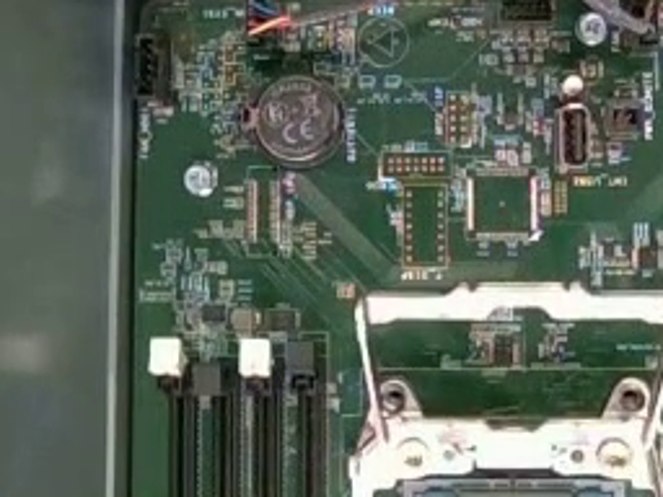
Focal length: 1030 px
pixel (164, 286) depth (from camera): 10 inches
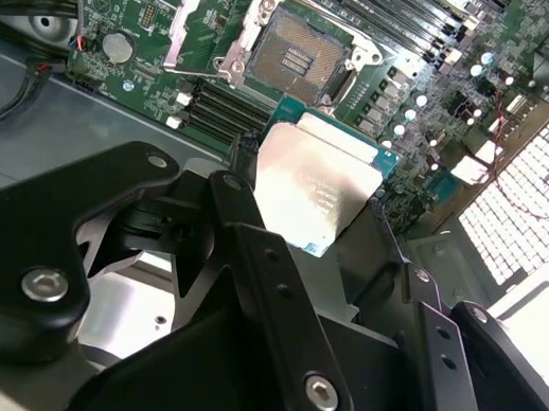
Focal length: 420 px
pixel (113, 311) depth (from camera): 16 inches
